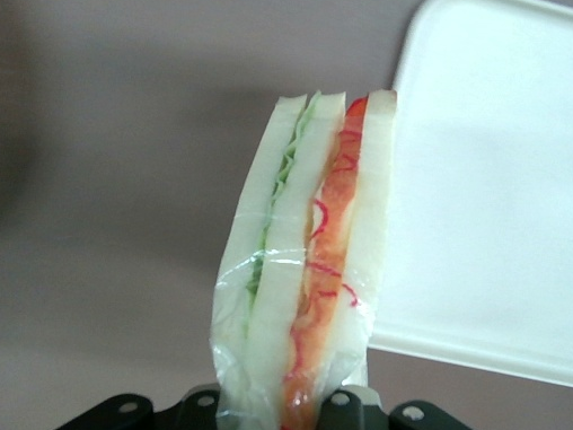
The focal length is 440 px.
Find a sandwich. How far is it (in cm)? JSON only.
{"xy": [307, 275], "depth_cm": 12.3}
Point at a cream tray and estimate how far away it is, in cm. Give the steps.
Location: (549, 195)
Edge pixels: (527, 377), (561, 6)
Size in pixels = sqrt((561 - 527)^2 + (377 - 6)^2) = 373 px
Actual size: about 28.8 cm
Distance from the camera = focal length * actual size / size in pixels = 440 * 28.8 / 373 = 34.0 cm
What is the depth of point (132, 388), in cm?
39.5
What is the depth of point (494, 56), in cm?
27.7
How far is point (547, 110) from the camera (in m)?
0.289
